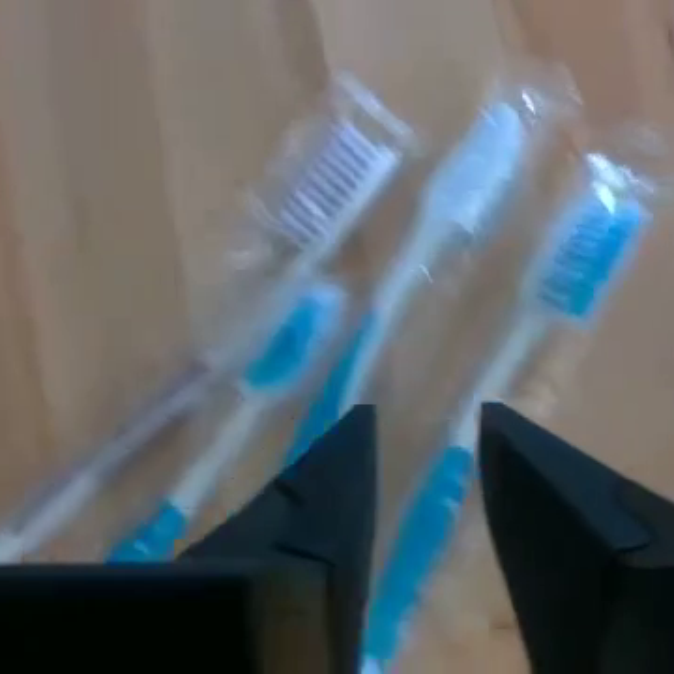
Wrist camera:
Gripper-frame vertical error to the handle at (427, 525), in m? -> down by 0.034 metres
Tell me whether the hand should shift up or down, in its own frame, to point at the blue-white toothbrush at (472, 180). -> up
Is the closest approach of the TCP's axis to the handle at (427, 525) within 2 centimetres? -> no
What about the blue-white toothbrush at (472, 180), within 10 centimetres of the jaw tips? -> yes
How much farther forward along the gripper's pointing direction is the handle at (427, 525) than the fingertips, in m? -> 0.018 metres
